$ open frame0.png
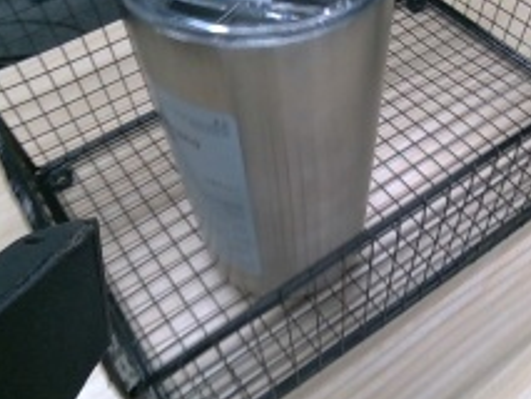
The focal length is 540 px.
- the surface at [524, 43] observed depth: 39.1 centimeters
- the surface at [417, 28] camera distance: 41.1 centimeters
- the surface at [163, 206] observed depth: 33.5 centimeters
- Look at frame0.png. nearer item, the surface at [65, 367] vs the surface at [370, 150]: The surface at [65, 367]
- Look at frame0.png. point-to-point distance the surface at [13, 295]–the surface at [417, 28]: 40.0 centimeters
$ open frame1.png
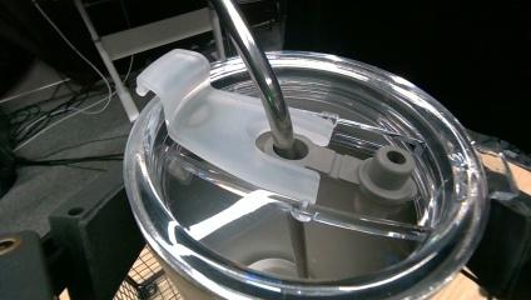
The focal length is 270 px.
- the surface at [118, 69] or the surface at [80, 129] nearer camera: The surface at [80, 129]
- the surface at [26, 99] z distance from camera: 177.6 centimeters
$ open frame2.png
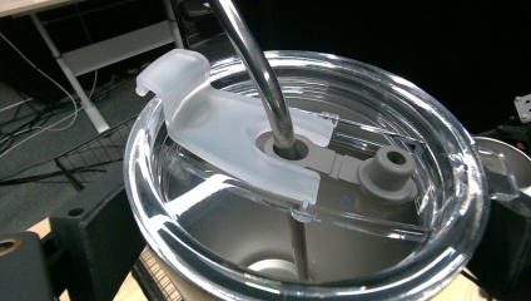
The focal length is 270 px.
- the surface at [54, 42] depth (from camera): 156.0 centimeters
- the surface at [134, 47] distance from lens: 184.0 centimeters
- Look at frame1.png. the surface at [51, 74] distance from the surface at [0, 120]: 43.7 centimeters
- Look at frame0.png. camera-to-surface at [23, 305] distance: 7.0 centimeters
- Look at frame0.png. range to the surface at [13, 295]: 6.9 centimeters
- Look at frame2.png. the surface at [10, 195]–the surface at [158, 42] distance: 125.6 centimeters
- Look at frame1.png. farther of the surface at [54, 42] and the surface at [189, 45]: The surface at [189, 45]
